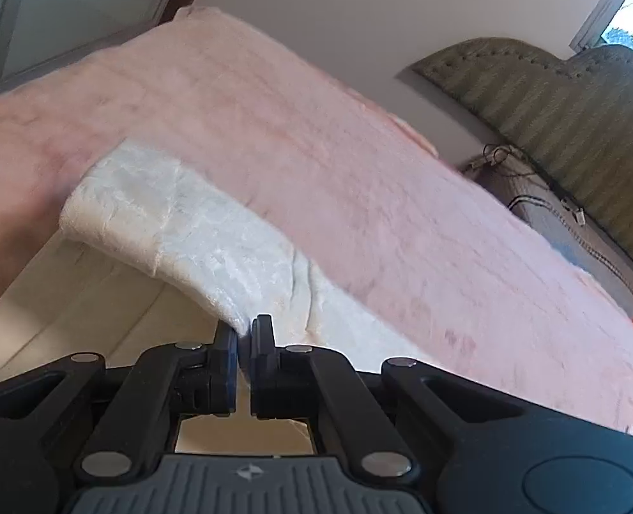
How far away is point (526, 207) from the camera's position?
4.008 feet

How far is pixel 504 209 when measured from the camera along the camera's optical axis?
84.6cm

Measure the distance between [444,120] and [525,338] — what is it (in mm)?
1146

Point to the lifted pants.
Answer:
[190, 227]

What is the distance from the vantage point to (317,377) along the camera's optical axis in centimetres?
9.5

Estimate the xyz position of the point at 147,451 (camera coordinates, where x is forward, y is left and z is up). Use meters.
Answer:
(0.064, 0.024, -0.029)

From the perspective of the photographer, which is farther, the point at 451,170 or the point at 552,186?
the point at 552,186

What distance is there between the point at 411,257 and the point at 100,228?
1.337ft

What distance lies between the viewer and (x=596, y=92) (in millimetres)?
1365

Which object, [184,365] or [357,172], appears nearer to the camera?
[184,365]

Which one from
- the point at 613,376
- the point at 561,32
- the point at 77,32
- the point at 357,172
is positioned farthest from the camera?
the point at 561,32

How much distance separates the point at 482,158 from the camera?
1501 mm

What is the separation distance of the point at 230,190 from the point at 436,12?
51.90 inches

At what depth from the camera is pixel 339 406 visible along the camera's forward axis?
0.08m

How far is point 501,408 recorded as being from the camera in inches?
3.25

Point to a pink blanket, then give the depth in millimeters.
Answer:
(382, 202), 558 millimeters

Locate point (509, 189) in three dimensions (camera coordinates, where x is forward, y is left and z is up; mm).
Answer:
(1326, -572, 185)

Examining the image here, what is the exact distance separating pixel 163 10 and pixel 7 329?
5.119 feet

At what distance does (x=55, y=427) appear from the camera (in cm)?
6.6
